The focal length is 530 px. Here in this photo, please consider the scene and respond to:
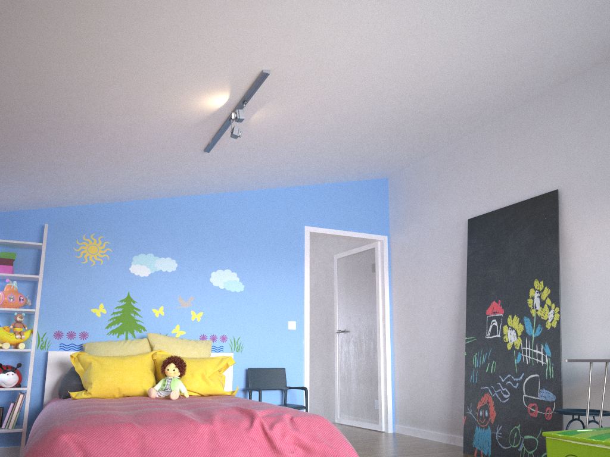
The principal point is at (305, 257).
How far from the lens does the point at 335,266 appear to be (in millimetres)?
6722

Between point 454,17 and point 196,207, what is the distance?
3.09m

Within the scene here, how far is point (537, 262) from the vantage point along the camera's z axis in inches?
158

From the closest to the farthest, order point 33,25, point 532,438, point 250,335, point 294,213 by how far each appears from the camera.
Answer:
point 33,25 < point 532,438 < point 250,335 < point 294,213

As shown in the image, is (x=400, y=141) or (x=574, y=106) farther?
(x=400, y=141)

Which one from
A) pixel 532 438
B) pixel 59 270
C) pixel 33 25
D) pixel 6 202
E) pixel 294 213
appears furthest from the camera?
pixel 294 213

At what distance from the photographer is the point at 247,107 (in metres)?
3.23

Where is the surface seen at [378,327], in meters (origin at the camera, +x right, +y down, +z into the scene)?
(0.81, 0.77, 5.81)

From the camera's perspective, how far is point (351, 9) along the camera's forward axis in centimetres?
237

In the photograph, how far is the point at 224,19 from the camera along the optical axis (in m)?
2.25

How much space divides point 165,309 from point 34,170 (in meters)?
1.71

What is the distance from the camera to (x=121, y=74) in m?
2.52

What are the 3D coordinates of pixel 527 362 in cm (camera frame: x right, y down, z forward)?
(165, 78, 391)

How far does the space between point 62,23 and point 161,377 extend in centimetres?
273

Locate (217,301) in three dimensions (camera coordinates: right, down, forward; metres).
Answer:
(-0.83, 0.42, 4.99)

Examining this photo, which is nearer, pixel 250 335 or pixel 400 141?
pixel 400 141

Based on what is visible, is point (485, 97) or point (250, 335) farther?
point (250, 335)

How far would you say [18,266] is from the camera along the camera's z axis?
4.32 m

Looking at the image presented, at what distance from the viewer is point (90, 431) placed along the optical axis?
8.15ft

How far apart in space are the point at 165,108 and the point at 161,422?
5.65ft

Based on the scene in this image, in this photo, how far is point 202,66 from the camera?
2616mm

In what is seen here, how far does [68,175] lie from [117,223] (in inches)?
37.8

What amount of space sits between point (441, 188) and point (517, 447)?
2490mm
